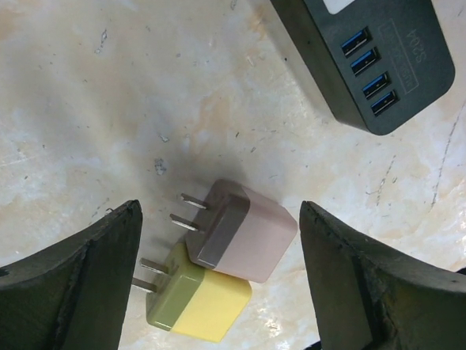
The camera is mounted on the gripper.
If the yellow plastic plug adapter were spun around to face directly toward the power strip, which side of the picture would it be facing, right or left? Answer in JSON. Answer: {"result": "right"}
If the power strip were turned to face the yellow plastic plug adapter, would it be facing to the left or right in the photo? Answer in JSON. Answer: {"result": "left"}
